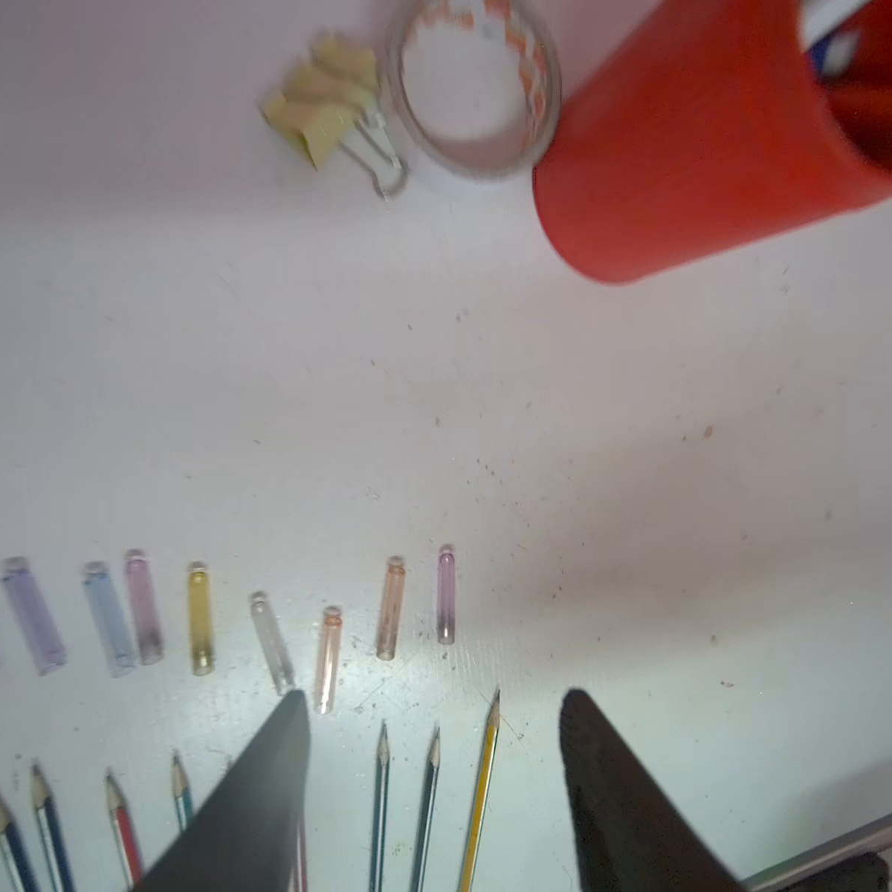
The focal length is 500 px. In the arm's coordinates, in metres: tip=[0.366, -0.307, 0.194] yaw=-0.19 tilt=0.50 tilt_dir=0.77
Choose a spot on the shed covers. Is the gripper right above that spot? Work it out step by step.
Shed covers: pixel (198, 616)
Where the gripper would land: (333, 515)
Error right in the picture ~ -0.068 m
Error up in the picture ~ -0.045 m
Picture right, in the arm's axes = (cos(yaw), sin(yaw)) = (cos(-0.19), sin(-0.19)) = (0.982, -0.189)
Picture up, in the arm's axes = (-sin(yaw), cos(yaw)) = (0.189, 0.982)
Move = error right * picture right + error up * picture up = -0.068 * (0.982, -0.189) + (-0.045) * (0.189, 0.982) = (-0.075, -0.031) m
New position = tip + move = (0.366, -0.307) + (-0.075, -0.031) = (0.291, -0.338) m
Distance to move = sqrt((-0.075)**2 + (-0.031)**2) = 0.081 m
Lined up (within 0.02 m)? 0.081 >= 0.02, so no
